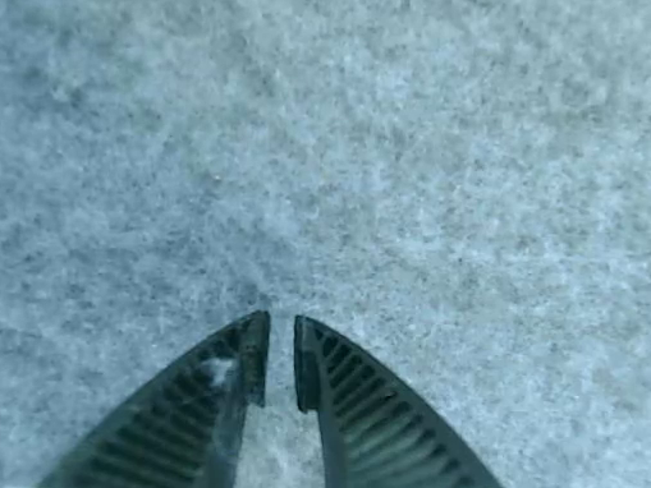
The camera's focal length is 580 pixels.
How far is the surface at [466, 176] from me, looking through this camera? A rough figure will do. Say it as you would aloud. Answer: fourteen centimetres
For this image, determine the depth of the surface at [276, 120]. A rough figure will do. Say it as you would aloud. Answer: fourteen centimetres
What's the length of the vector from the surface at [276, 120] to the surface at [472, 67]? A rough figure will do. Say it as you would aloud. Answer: five centimetres
